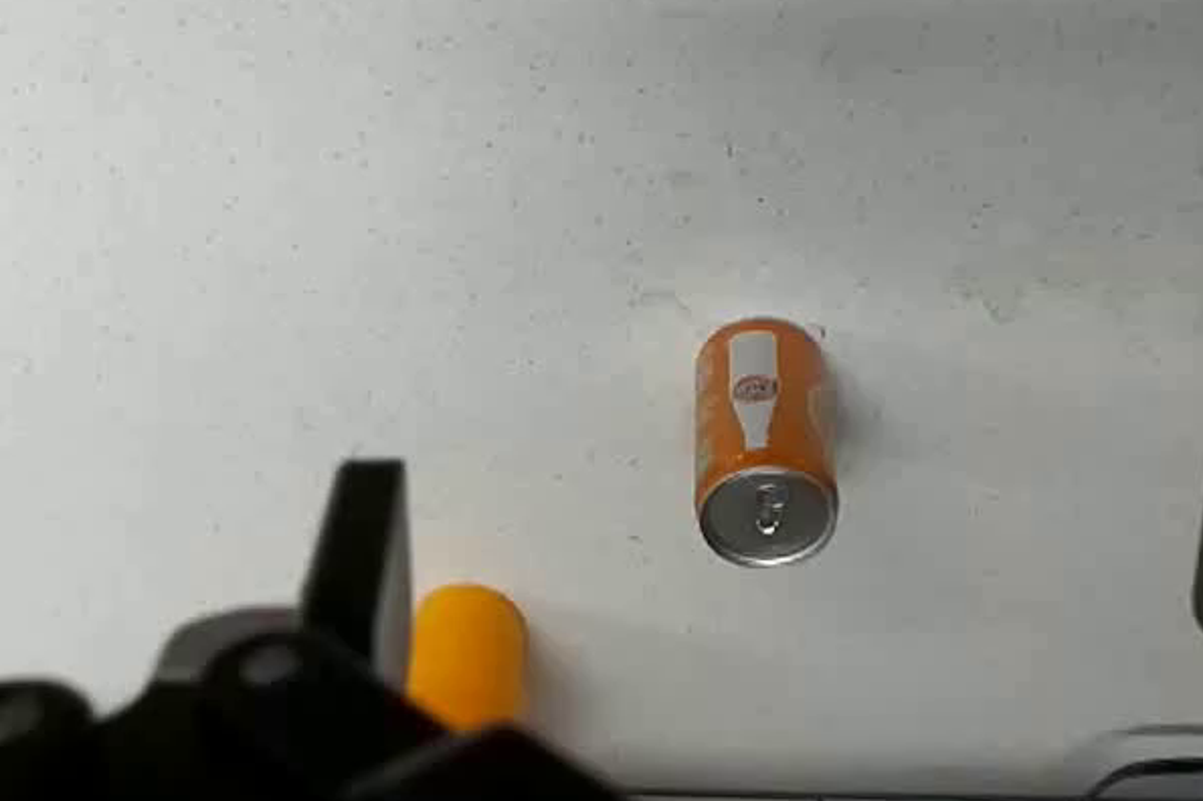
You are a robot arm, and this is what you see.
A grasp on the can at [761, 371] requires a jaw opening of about 5.1 centimetres.
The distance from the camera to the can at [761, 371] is 60.5 centimetres.
